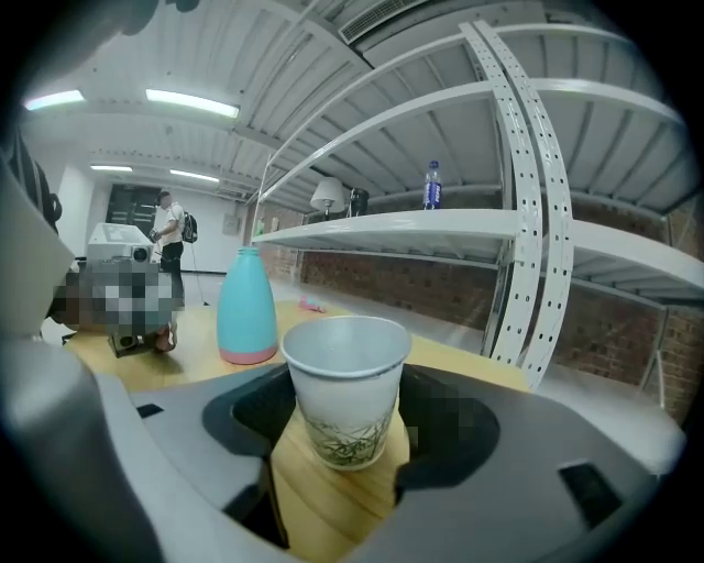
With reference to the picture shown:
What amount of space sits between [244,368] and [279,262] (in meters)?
2.650

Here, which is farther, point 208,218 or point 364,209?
point 208,218

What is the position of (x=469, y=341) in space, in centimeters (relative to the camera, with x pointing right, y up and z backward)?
(51.1, -24.3, -58.7)

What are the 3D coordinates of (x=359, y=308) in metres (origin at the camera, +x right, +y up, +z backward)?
(0.070, -0.149, -0.987)

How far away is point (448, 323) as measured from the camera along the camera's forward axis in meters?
0.820

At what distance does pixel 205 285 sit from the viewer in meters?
3.337

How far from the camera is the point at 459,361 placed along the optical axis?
255 millimetres

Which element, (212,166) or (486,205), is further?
(212,166)

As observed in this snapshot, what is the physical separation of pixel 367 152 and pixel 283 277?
217.1cm

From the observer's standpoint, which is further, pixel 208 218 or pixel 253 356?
pixel 208 218

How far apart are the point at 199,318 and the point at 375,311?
0.828 meters

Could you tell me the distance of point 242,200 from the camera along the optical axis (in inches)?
186.06

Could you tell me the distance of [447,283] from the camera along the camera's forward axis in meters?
0.872

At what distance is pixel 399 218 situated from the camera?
1.287 ft

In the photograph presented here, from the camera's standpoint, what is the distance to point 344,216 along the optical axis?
152.6cm

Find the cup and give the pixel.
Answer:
(343, 385)

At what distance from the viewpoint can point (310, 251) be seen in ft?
6.370

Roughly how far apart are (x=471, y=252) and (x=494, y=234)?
0.416m
